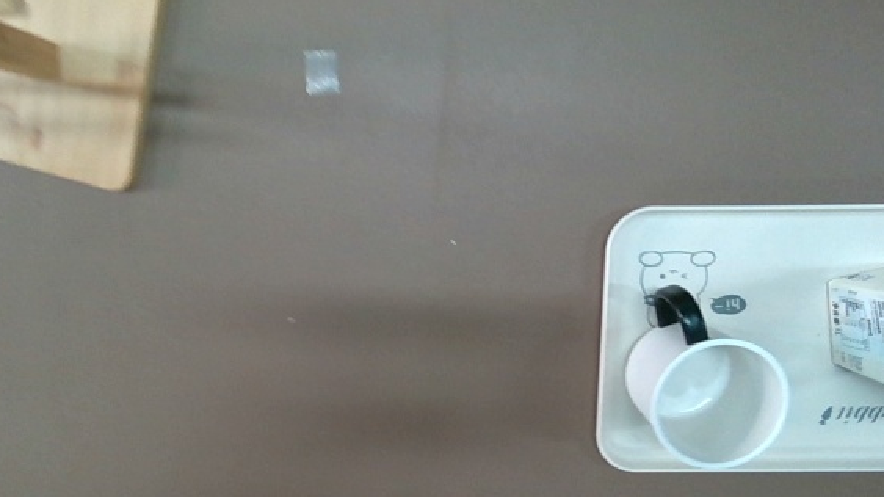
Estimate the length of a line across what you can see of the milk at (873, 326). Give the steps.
Real size ~ 8.2 cm
Endpoints: (873, 270), (873, 380)
Size in pixels = 380 - 270 = 110 px
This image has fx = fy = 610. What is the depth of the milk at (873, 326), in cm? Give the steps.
Distance from the camera = focal length * real size / size in pixels = 610 * 8.2 / 110 = 45.5 cm
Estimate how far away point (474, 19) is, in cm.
44.0
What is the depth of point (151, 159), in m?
0.470
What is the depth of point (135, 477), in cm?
52.9
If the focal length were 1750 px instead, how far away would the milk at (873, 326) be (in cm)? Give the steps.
Distance from the camera = focal length * real size / size in pixels = 1750 * 8.2 / 110 = 130.5 cm
